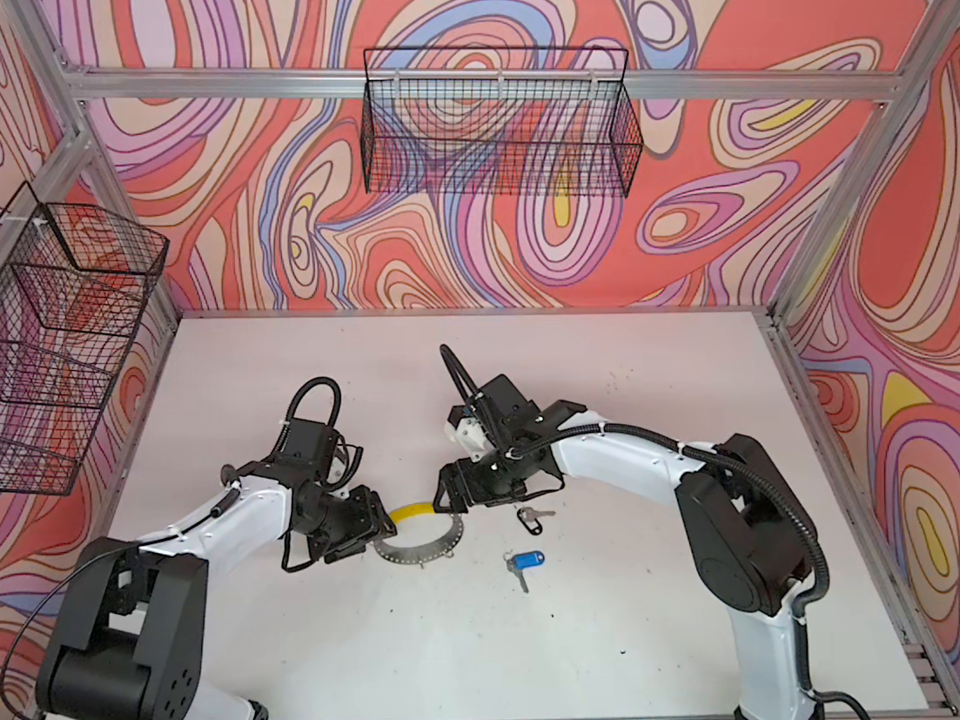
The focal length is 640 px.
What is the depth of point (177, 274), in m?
1.202
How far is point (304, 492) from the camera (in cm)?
67.6
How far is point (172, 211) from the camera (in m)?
1.100
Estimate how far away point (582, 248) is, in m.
1.187
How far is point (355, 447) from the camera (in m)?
0.846
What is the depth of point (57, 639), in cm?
45.0
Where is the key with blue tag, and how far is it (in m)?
(533, 559), 0.919 m
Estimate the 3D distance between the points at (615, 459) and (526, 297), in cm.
68.1
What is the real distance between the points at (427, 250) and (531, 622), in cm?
67.1
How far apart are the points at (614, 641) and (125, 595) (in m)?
0.633
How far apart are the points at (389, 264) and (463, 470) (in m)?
0.511
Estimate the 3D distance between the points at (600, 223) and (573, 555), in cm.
58.7
